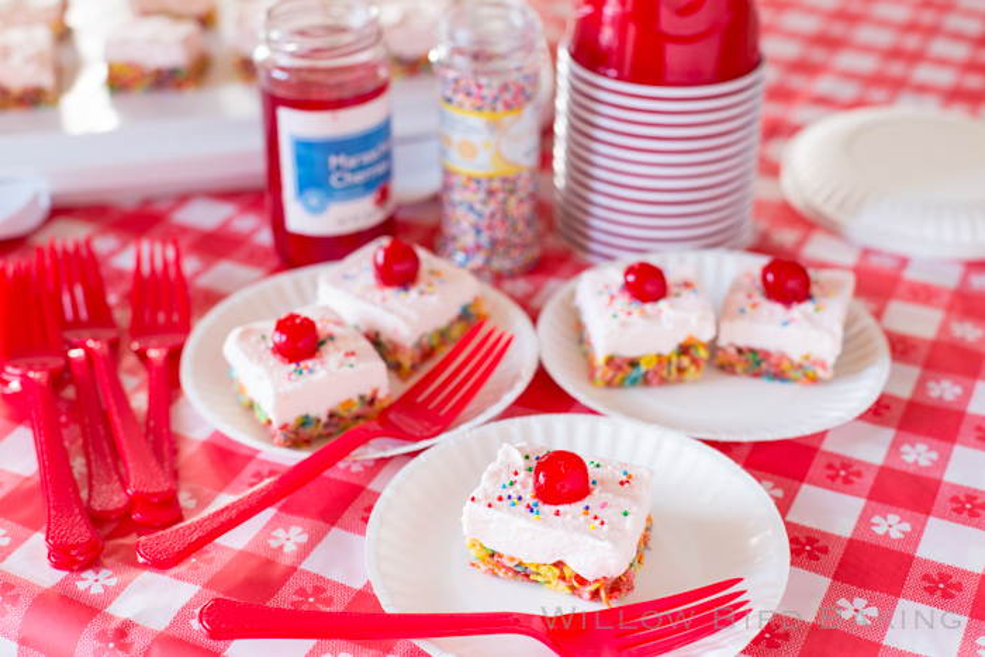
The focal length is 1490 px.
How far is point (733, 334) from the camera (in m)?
0.63
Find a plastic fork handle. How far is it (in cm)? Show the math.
Location: (345, 623)
Edge pixels: (199, 621), (536, 635)
Size in pixels = sqrt((536 - 199)**2 + (635 - 621)**2) = 337 px
True size ~ 11.4 cm
Depth = focal length * true size / size in pixels = 1490 * 11.4 / 337 = 50.4 cm
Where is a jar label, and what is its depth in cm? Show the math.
Location: (335, 168)
Edge pixels: (321, 235), (348, 107)
Size in pixels = sqrt((348 - 321)**2 + (235 - 107)**2) = 131 px
True size ~ 6.0 cm
Depth = focal length * true size / size in pixels = 1490 * 6.0 / 131 = 68.2 cm
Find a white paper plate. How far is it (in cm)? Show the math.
Location: (300, 294)
Edge pixels: (182, 359), (536, 365)
Size in pixels = sqrt((536 - 182)**2 + (365 - 359)**2) = 354 px
True size ~ 15.2 cm
Depth = focal length * true size / size in pixels = 1490 * 15.2 / 354 = 64.0 cm
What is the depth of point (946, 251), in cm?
71.7
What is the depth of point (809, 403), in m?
0.62
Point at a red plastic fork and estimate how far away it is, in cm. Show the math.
Location: (390, 424)
Edge pixels: (148, 562), (511, 339)
Size in pixels = sqrt((511 - 148)**2 + (562 - 339)**2) = 426 px
True size ~ 17.1 cm
Depth = focal length * true size / size in pixels = 1490 * 17.1 / 426 = 59.8 cm
